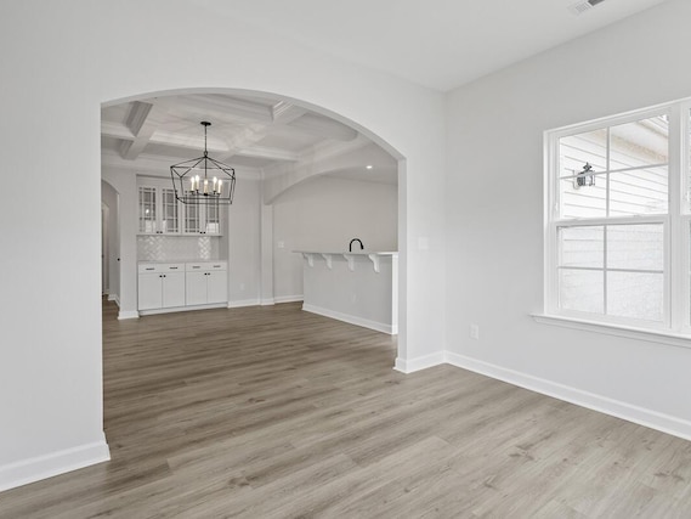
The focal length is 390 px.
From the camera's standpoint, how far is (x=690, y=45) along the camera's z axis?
2.45m

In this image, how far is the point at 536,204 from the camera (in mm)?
3266

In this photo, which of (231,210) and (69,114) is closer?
(69,114)

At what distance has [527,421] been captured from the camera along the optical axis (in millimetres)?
2737

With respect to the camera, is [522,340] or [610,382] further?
[522,340]

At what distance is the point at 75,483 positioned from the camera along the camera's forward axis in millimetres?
2017

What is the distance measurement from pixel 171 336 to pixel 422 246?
3650mm

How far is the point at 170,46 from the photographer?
2452 millimetres

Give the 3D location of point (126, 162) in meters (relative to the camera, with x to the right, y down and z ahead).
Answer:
(-3.76, -1.67, 6.73)

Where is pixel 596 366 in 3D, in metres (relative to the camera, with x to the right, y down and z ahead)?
(1.87, 0.79, 2.93)

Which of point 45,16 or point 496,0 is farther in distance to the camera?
point 496,0

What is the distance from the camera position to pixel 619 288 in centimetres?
289

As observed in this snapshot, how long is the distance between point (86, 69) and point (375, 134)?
216 centimetres

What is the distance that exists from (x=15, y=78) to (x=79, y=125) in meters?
0.33

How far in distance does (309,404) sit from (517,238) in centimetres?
223

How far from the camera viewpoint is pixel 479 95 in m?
3.71

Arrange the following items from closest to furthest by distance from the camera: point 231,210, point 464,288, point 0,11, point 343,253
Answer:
point 0,11, point 464,288, point 343,253, point 231,210

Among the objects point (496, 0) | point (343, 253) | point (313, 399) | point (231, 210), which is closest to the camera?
point (496, 0)

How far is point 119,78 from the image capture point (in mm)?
2290

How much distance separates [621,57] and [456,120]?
143 centimetres

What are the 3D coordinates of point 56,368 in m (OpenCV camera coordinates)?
(-1.57, 0.59, 2.12)

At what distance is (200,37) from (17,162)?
133cm

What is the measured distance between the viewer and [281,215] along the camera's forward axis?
8.36 m
